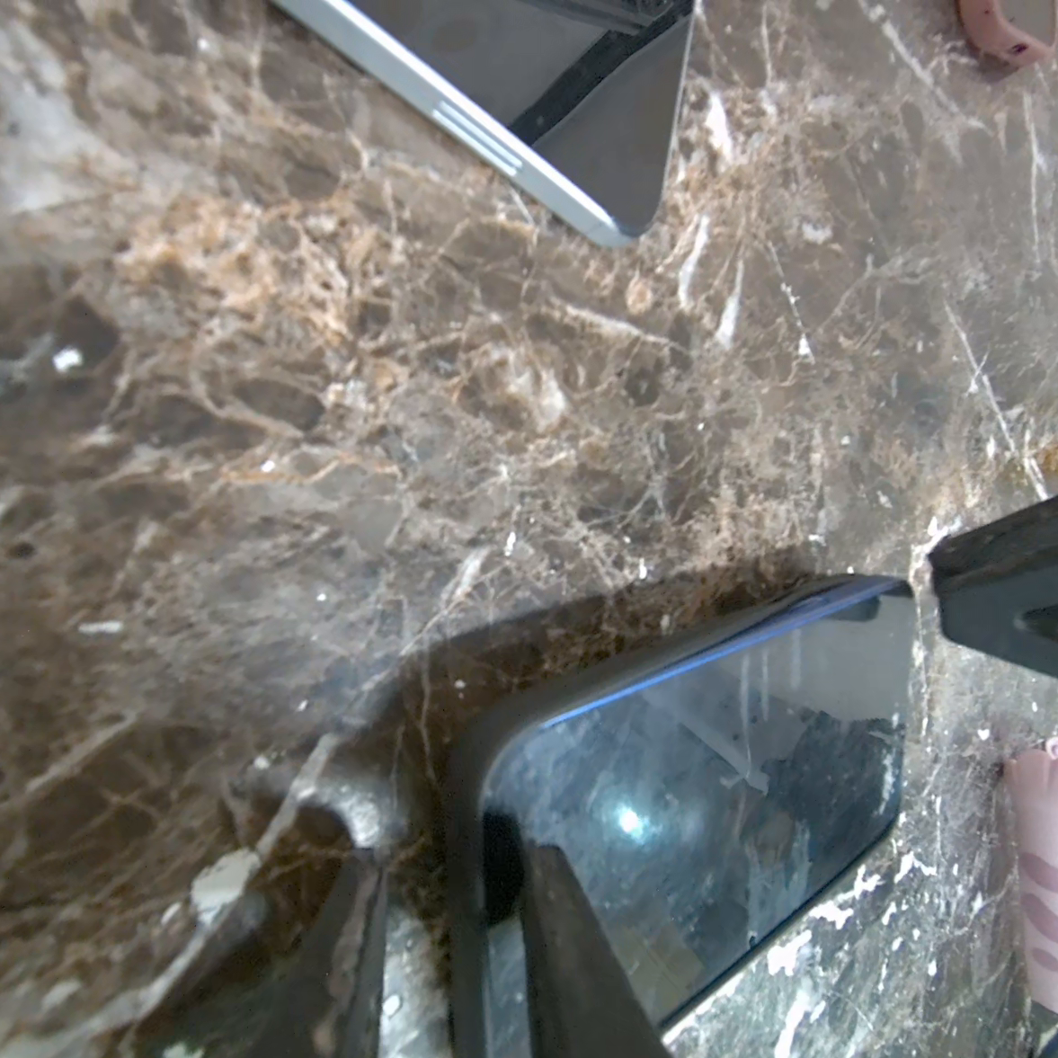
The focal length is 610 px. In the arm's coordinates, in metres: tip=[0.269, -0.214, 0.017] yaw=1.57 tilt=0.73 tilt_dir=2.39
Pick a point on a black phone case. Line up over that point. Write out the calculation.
Black phone case: pixel (465, 841)
Spot straight below the gripper: (447, 888)
Offset right in the image: about 0.002 m
Offset up in the image: about 0.007 m
Image right, in the arm's axes = (cos(yaw), sin(yaw)) = (cos(1.57), sin(1.57)) = (0.001, 1.000)
Image up, in the arm's axes = (-sin(yaw), cos(yaw)) = (-1.000, 0.001)
Move = offset right * image right + offset up * image up = 0.002 * (0.001, 1.000) + 0.007 * (-1.000, 0.001) = (-0.007, 0.002) m
Goal = tip + move = (0.269, -0.214) + (-0.007, 0.002) = (0.262, -0.212) m
Distance to move = sqrt((-0.007)^2 + 0.002^2) = 0.007 m
Lined up before the move (within 0.02 m)? 0.007 < 0.02, so yes
